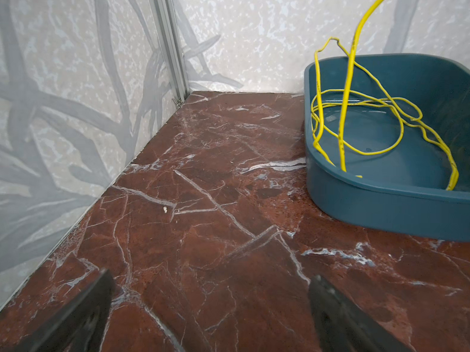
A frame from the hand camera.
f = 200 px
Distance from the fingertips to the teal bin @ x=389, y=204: 14.9 centimetres.
